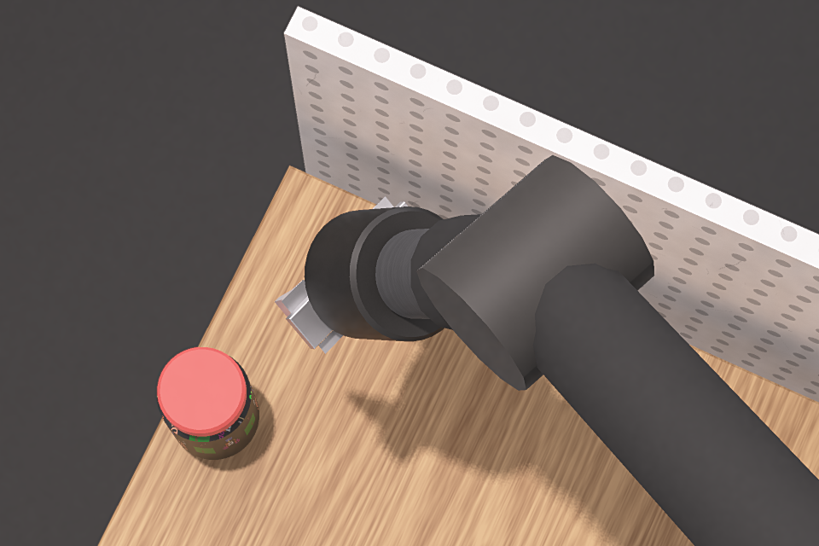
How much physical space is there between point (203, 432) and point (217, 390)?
1.12 inches

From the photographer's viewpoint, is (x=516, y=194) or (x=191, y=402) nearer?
(x=516, y=194)

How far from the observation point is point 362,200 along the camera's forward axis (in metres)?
1.325

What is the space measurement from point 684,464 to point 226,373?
46.8 centimetres

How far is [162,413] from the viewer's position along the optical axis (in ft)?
3.951

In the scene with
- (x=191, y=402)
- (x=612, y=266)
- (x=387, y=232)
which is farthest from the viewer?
(x=191, y=402)

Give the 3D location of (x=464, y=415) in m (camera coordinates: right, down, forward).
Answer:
(0.038, 0.097, 1.287)

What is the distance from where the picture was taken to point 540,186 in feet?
2.827

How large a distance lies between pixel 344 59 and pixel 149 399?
2.787ft

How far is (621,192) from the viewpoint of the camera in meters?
1.179

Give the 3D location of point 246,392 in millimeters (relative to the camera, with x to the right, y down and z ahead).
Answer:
(-104, 76, 1199)

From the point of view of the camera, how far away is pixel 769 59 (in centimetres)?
205.3

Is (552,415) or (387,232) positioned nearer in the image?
(387,232)

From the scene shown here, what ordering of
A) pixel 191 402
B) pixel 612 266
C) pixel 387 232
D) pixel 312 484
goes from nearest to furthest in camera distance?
pixel 612 266 → pixel 387 232 → pixel 191 402 → pixel 312 484

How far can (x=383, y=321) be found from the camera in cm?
97.8

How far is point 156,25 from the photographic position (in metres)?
2.059

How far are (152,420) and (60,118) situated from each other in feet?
1.144

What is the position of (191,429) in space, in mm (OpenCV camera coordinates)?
(-137, 99, 1183)

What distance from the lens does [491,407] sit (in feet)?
4.227

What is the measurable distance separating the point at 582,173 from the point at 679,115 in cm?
120.4

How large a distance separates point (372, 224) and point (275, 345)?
1.109ft

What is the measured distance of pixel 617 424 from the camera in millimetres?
811

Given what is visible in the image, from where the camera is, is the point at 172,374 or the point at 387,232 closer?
the point at 387,232
